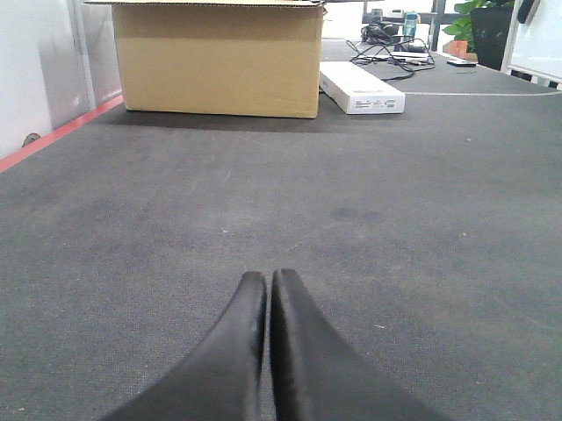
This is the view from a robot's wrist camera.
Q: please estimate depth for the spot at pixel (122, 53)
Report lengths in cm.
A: 96.4 cm.
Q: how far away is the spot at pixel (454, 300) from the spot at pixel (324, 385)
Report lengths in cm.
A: 36.7 cm.
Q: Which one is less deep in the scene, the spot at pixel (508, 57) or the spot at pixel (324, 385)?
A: The spot at pixel (324, 385).
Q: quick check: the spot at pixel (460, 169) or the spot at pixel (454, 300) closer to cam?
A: The spot at pixel (454, 300).
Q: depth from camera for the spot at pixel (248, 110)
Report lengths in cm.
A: 100.0 cm.
